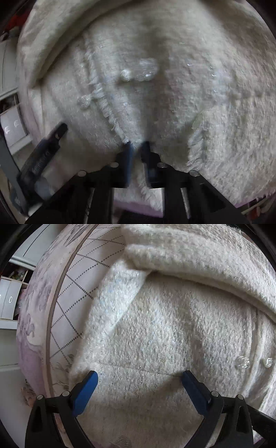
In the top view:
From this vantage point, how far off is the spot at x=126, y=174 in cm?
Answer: 6.7
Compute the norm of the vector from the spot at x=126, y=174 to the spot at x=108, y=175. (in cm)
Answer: 1.3
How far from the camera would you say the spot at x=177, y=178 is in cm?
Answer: 5.9
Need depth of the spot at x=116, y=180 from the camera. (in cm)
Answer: 6.1
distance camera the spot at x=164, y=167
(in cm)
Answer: 7.0
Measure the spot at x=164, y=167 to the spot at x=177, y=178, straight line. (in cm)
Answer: 1.4
